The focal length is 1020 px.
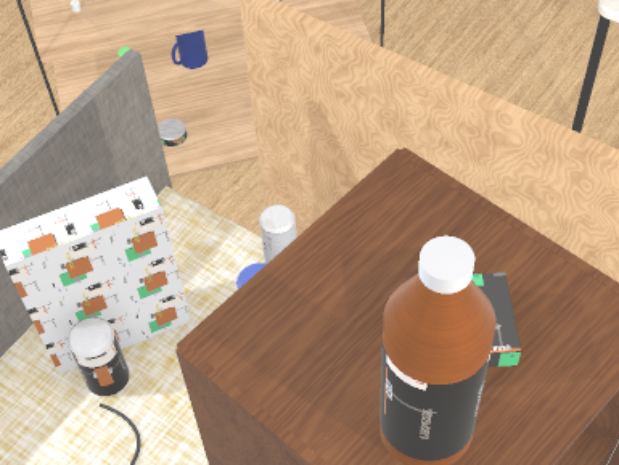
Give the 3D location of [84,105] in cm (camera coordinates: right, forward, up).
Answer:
(-31.8, 144.3, 17.8)

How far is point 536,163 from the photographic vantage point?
5.090 feet

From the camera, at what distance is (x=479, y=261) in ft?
2.66

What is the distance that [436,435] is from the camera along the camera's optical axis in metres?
0.66

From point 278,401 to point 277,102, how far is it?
45.62 inches

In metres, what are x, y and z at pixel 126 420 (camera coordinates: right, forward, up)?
(-0.265, 1.455, -0.272)

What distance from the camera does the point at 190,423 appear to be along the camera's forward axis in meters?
1.45

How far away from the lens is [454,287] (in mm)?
557

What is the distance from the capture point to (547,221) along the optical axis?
1.63 meters

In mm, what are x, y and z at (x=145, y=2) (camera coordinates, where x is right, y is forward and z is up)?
(-408, 2562, 569)

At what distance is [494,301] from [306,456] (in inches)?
7.16

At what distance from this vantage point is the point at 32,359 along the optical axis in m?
1.53

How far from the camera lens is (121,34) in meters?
2.50

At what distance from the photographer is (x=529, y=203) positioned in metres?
1.62
